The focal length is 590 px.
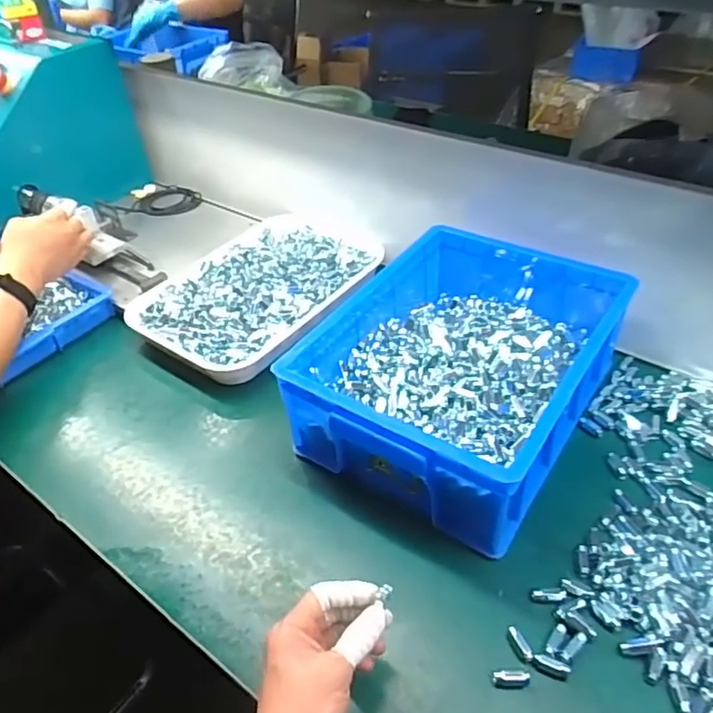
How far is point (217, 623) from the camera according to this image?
52.9cm

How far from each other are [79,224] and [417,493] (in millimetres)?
632

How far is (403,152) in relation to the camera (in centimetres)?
85.0

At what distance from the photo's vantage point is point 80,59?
0.961 m

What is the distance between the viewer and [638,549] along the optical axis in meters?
0.536

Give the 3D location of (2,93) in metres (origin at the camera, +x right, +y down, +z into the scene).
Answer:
(-0.548, -0.408, 0.921)

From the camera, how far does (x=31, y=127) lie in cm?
96.2

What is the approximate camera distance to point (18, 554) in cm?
85.2

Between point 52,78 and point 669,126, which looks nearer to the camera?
point 669,126

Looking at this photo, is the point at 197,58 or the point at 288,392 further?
the point at 197,58

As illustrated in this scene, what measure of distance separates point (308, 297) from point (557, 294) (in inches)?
13.00

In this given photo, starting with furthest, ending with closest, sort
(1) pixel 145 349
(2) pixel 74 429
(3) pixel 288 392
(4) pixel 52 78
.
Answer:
(4) pixel 52 78 → (1) pixel 145 349 → (2) pixel 74 429 → (3) pixel 288 392

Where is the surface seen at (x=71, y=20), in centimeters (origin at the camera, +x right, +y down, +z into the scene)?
(-106.9, -126.3, 223.2)

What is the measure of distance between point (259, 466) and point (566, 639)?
350 millimetres

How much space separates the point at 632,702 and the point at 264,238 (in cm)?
76.4

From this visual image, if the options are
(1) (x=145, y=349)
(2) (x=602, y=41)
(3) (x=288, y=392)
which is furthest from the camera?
(2) (x=602, y=41)

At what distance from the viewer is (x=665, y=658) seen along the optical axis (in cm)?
47.3

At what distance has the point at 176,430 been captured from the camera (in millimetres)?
712

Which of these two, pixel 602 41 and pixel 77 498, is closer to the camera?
pixel 77 498

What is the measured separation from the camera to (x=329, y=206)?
1002mm

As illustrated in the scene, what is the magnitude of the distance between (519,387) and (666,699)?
296 mm

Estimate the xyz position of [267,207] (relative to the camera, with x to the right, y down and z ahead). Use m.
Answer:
(-0.166, -0.277, 1.109)

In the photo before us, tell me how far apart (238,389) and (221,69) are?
1.078m
